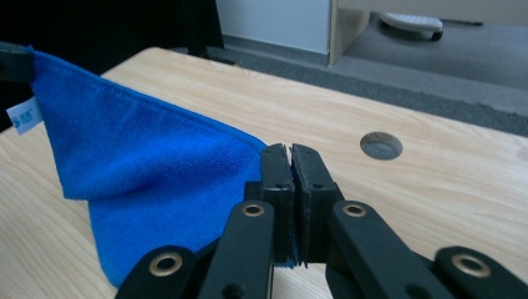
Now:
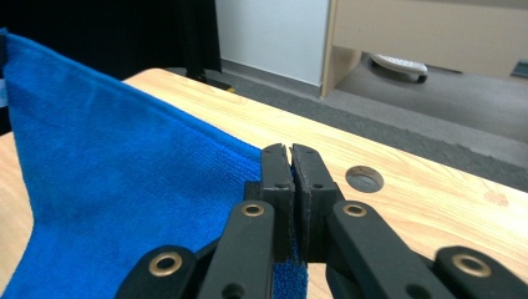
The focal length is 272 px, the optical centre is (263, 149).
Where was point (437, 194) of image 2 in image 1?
[463, 157]
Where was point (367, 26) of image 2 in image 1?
out of view
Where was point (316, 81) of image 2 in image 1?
[323, 49]
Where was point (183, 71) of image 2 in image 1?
[185, 51]
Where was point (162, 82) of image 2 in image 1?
[161, 62]
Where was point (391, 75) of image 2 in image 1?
[403, 35]
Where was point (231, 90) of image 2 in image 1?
[235, 66]
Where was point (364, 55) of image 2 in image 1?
[372, 16]
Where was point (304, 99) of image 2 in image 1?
[311, 69]
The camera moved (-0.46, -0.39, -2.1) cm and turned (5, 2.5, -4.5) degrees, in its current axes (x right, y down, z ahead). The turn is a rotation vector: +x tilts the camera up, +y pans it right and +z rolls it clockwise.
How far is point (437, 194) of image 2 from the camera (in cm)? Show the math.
Same point in image 1: (463, 157)
Lens distortion: small
With the camera's turn undone = (463, 157) rotated by (-5, -2.5, 4.5) degrees = (445, 195)
Disparity in x = 445 - 437 = 8 px, too small to triangulate
Estimated depth ≈ 33.9 cm
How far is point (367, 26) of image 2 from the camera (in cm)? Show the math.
Same point in image 1: out of view, so can't triangulate
Estimated depth ≈ 129.3 cm
